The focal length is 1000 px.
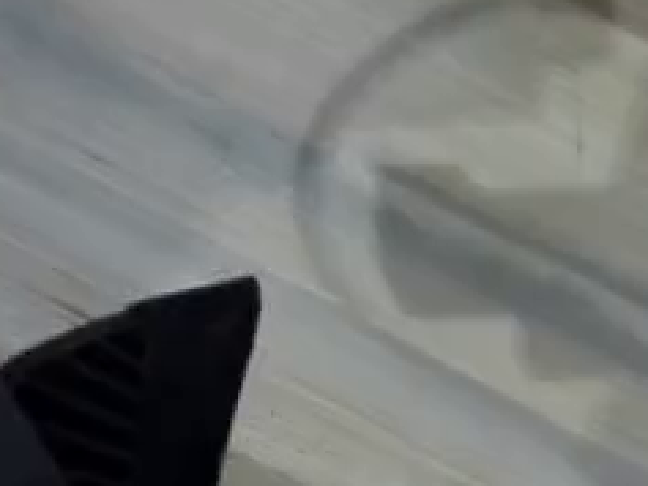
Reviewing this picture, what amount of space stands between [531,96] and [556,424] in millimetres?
130

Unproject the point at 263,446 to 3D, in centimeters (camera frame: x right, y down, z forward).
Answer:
(-2.3, 8.2, 41.7)

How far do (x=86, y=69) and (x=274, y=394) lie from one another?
14.4 centimetres

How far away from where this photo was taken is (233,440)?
41.9 cm

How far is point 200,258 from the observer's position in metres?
0.399

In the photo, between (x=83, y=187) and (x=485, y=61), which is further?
(x=83, y=187)

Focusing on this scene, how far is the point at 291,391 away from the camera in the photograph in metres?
0.408

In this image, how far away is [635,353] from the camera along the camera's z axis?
373mm

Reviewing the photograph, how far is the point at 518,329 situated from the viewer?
0.381 m

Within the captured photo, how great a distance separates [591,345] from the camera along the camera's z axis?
376 mm

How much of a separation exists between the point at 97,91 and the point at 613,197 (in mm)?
197

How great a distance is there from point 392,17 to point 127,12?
98mm

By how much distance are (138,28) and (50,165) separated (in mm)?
64

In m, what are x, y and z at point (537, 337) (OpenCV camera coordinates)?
(0.082, 0.037, 0.380)

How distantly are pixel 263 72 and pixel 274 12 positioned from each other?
2.2 centimetres

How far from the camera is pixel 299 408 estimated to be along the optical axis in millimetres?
409

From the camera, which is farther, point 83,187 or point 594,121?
point 83,187

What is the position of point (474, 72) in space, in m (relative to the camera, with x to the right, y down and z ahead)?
(0.054, -0.062, 0.357)

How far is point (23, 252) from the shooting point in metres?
0.413

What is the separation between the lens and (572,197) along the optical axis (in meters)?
0.362
